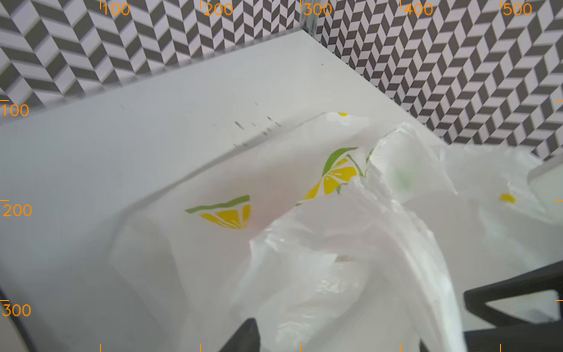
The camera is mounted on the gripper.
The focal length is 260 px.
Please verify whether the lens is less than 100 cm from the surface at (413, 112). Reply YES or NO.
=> YES.
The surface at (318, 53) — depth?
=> 58.6 cm.
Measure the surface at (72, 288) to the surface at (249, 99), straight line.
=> 33.0 cm.
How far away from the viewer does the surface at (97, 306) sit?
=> 29.4 cm.
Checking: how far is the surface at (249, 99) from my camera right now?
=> 47.9 cm.
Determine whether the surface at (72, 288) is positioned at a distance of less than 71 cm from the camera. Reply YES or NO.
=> YES.
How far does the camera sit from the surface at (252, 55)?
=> 54.1 cm.
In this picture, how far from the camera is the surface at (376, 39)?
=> 55.7 cm.
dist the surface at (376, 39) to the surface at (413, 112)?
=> 18.0 cm.
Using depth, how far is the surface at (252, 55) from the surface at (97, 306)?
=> 44.4 cm.
